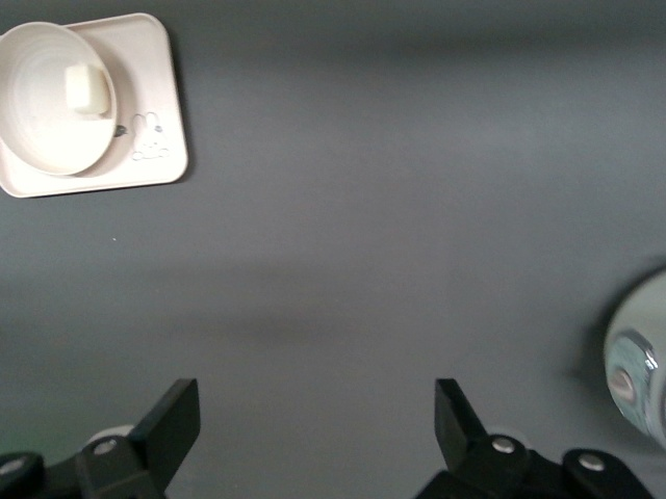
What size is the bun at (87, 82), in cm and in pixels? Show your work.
Real size ≈ 6.6 cm
Edge pixels: (87, 64), (87, 114)
Size in the image = 114 − 64 = 50 px
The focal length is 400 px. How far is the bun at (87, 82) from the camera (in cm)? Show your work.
Depth = focal length × real size ÷ size in the image = 400 × 6.6 ÷ 50 = 52.8 cm
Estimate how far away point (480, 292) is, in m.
0.556
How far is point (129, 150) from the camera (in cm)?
57.5
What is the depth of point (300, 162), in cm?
54.9
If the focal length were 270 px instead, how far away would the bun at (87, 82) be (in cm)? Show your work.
Depth = focal length × real size ÷ size in the image = 270 × 6.6 ÷ 50 = 35.6 cm
